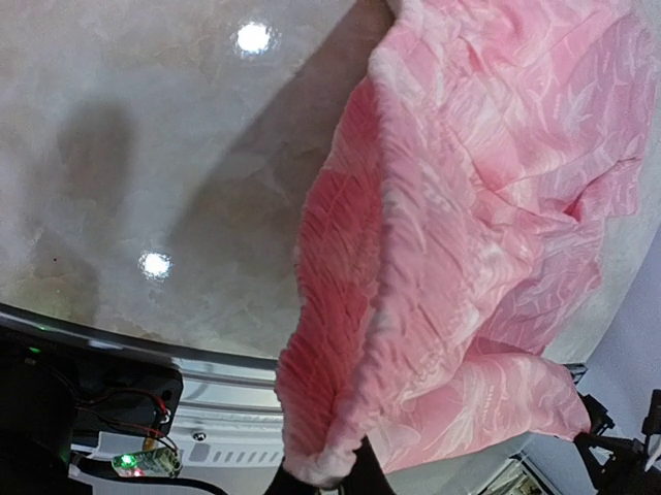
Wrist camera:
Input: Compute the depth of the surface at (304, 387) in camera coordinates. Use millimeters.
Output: 88 millimeters.
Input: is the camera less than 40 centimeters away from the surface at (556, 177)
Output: Yes.
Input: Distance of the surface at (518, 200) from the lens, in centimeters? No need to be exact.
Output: 26 centimeters.
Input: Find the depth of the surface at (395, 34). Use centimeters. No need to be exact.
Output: 15 centimeters.
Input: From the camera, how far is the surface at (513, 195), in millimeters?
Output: 251 millimeters.
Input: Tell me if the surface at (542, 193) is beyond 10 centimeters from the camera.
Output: Yes.
